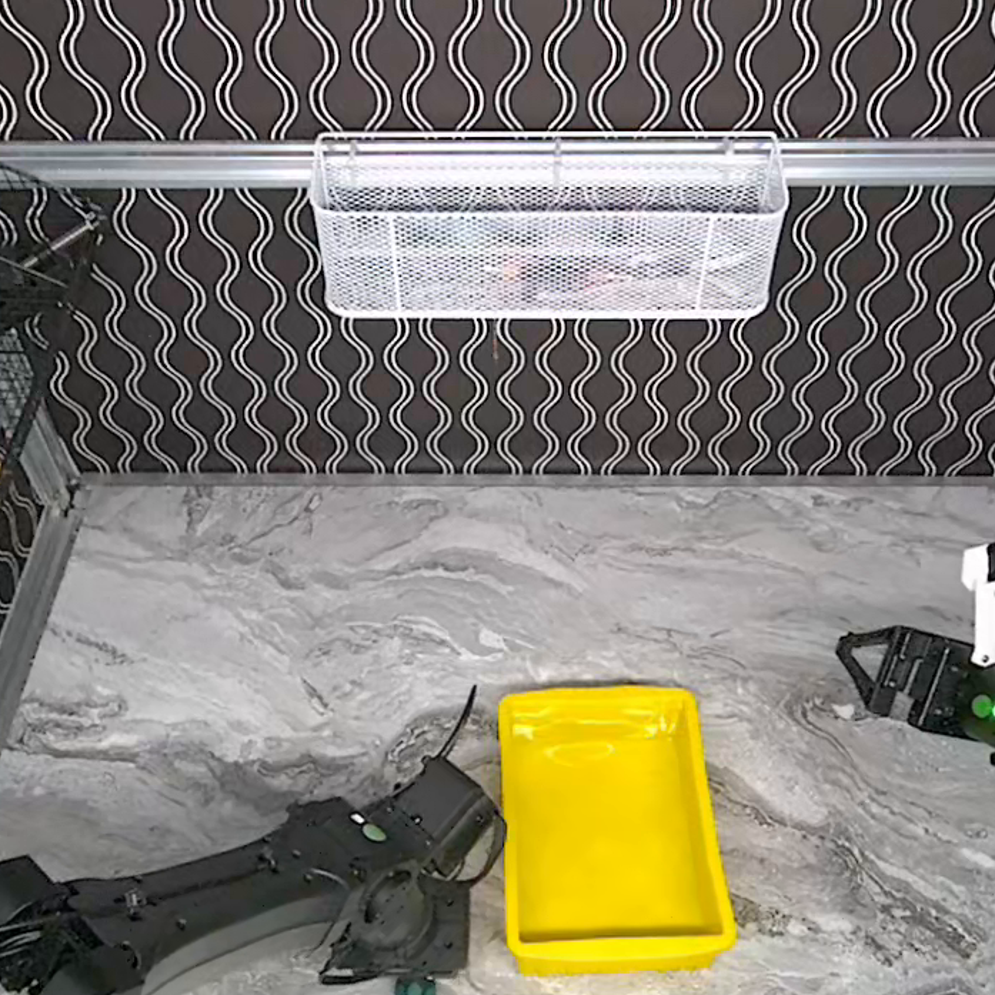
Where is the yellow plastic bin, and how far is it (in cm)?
(611, 837), 93.5 cm
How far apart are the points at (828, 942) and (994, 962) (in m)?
0.136
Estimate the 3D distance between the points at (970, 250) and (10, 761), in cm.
105.0
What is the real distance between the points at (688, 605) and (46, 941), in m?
0.764
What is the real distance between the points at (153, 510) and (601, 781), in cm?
60.2
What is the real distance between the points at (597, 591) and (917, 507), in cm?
38.6
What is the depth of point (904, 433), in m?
1.229
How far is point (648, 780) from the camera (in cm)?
99.1
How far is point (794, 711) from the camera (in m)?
1.036
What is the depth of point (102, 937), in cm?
47.3
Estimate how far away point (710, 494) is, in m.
1.227
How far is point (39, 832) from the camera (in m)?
0.980
